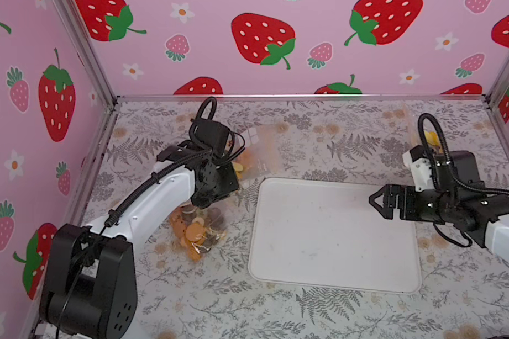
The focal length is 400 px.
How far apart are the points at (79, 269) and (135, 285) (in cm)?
8.0
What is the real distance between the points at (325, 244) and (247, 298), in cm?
21.2
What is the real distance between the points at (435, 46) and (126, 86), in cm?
91.9
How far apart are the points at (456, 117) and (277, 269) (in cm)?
70.8
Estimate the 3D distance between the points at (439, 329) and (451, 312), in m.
0.050
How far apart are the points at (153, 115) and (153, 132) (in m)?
0.070
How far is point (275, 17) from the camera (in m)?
1.065
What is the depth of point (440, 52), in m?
1.155
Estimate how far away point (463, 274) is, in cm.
89.7
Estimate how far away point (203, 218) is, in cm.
93.6
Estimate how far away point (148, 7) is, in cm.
104.7
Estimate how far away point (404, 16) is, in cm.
106.8
